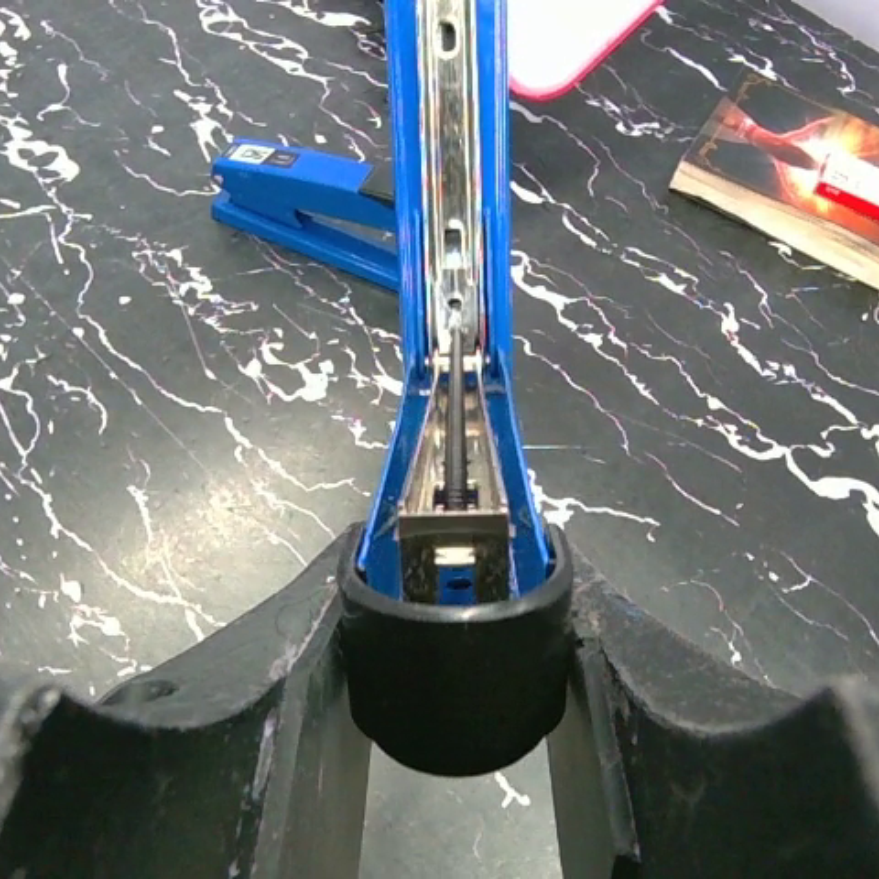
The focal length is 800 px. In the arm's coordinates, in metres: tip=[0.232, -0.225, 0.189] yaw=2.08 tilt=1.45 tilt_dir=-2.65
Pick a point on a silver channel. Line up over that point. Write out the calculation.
Silver channel: at (447, 282)
Going straight down, the gripper lands at: (456, 541)
Gap right in the picture ≈ -0.010 m
Gap up in the picture ≈ 0.013 m
Picture right, in the arm's axes = (cos(yaw), sin(yaw)) = (cos(2.08), sin(2.08)) = (-0.487, 0.873)
Picture up, in the arm's axes = (-sin(yaw), cos(yaw)) = (-0.873, -0.487)
Move = gap right × picture right + gap up × picture up = -0.010 × (-0.487, 0.873) + 0.013 × (-0.873, -0.487) = (-0.006, -0.015) m
Goal = tip + move = (0.232, -0.225) + (-0.006, -0.015) = (0.226, -0.240) m
Length of the move = √((-0.006)² + (-0.015)²) = 0.016 m
Lined up already (within 0.02 m)? 0.016 < 0.02, so yes
